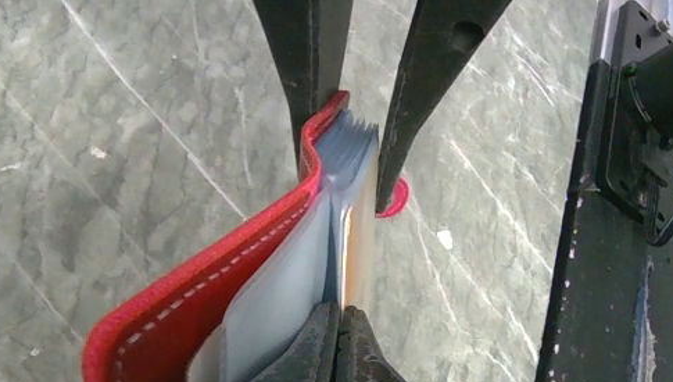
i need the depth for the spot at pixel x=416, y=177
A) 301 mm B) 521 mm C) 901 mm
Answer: A
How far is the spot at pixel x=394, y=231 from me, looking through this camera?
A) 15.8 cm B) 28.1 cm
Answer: B
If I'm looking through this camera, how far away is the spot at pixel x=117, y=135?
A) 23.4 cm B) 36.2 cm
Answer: A
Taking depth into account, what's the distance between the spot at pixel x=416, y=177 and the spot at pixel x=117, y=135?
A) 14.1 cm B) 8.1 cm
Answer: A
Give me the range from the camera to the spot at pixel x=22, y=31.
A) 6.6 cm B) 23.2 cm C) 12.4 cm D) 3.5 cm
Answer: B
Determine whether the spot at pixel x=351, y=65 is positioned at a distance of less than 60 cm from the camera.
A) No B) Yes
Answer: B
